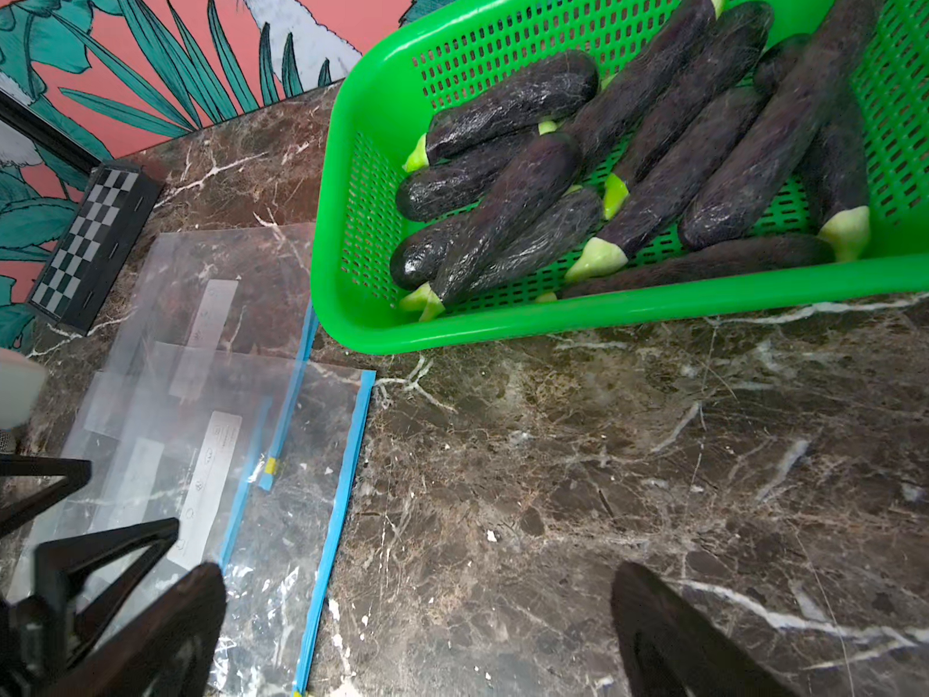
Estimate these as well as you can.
The vertical direction in the image that takes the gripper away from the green basket at <616, 317> is down.
In order to be centred horizontally, the eggplants at <677, 175> would have to be shifted to the left.
Given the location of the green basket at <616, 317>, the move that brings the eggplants at <677, 175> there in camera terms is 75 mm left, 96 mm down and 65 mm back.
